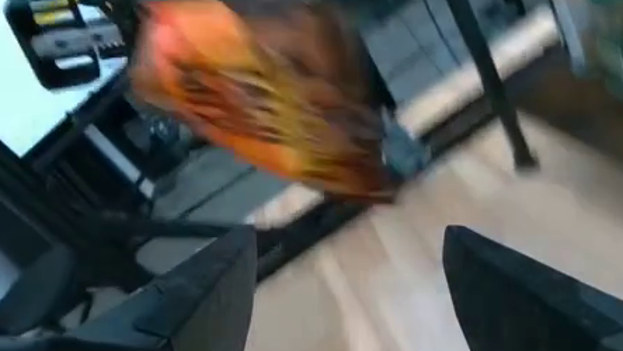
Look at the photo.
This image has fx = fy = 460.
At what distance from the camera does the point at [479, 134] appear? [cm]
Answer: About 64.6 cm
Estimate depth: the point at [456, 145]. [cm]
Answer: About 65.4 cm
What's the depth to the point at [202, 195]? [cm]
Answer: About 293.5 cm
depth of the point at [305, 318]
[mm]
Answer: About 555 mm
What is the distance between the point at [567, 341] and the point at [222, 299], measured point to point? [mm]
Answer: About 53 mm
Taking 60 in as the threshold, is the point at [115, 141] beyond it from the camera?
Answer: Yes
